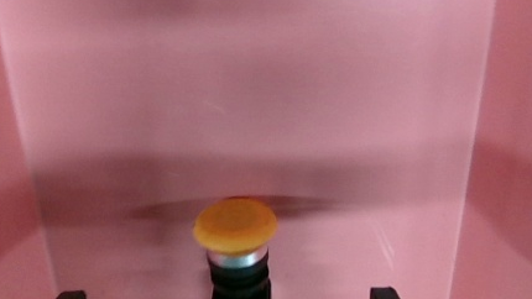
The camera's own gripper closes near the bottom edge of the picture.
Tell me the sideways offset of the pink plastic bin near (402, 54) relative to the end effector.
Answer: 2.9 in right
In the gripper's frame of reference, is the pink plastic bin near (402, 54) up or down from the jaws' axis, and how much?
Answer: 3.3 in up
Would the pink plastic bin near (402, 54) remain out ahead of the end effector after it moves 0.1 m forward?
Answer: no
